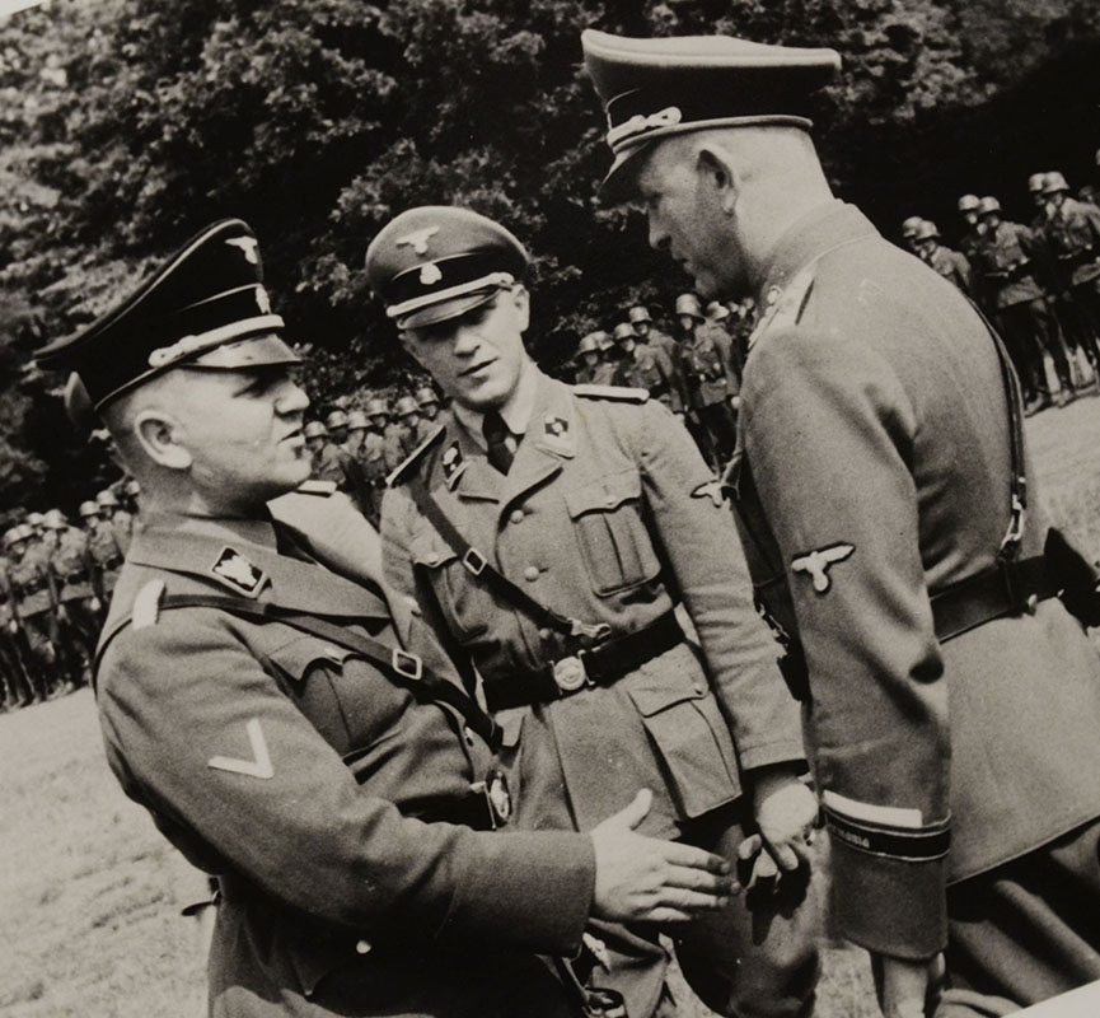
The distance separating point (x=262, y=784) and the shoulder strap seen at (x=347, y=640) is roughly 0.21 metres.
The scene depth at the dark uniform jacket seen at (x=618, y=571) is 2.33 metres.
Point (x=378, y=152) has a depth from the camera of 2.64 metres.
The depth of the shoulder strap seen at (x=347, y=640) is 1.84 metres.
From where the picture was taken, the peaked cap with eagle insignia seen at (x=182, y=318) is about 1.88 metres away.
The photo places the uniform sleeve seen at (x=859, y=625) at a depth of 1.65 metres.
